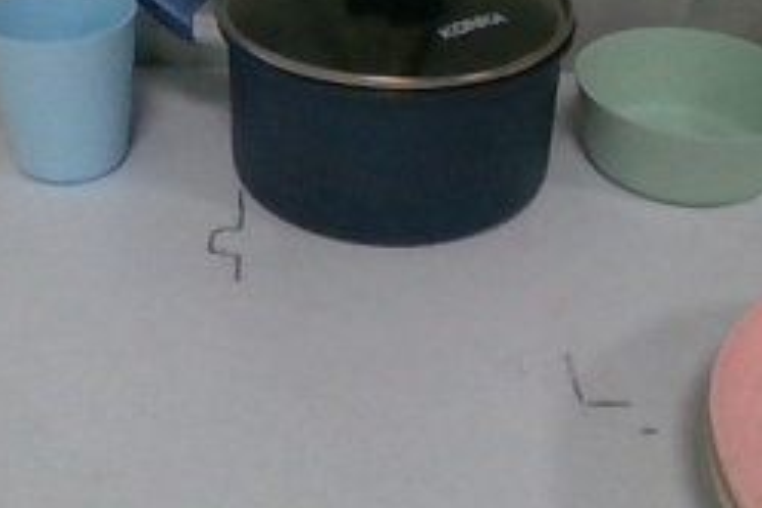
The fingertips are 25 centimetres off the table.
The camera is 32 centimetres above the table.
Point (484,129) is 7 centimetres above the table.
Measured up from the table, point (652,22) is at 5 centimetres.
